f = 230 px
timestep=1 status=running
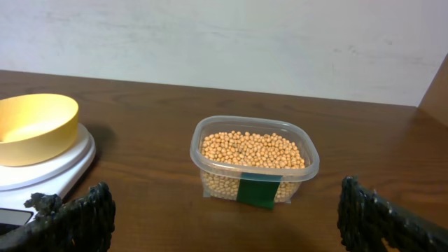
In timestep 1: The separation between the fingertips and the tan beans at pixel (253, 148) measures 9 in.
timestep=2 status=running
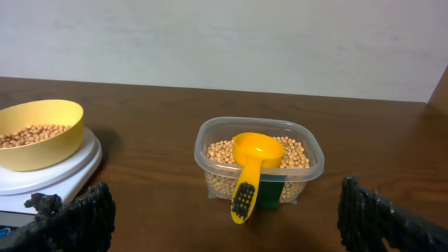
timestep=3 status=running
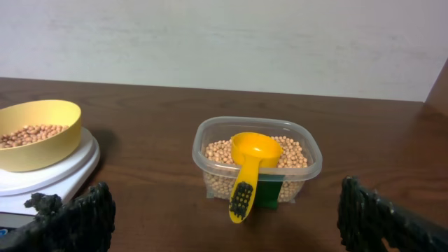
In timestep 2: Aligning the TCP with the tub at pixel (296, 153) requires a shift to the right.
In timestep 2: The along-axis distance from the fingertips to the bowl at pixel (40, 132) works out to 8 in.
